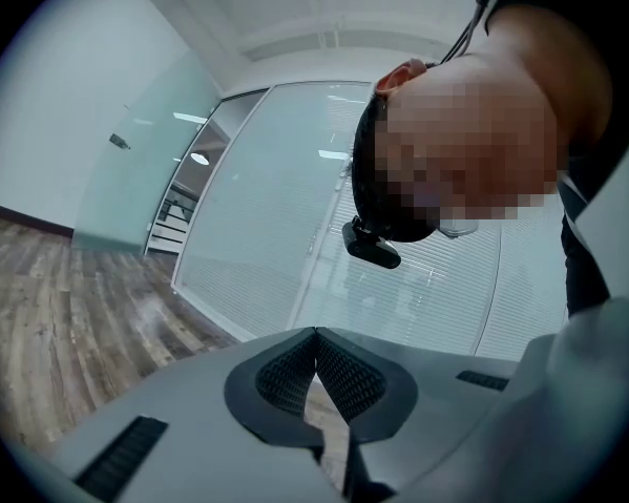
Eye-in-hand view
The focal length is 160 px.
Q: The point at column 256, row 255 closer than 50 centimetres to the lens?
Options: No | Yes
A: No
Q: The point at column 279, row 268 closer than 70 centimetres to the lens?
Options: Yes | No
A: No
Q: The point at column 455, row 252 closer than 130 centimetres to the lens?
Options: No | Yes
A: Yes
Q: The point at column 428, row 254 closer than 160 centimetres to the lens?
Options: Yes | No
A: Yes
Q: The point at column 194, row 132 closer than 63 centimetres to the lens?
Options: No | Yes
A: No
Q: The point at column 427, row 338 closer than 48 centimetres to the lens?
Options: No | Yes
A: No
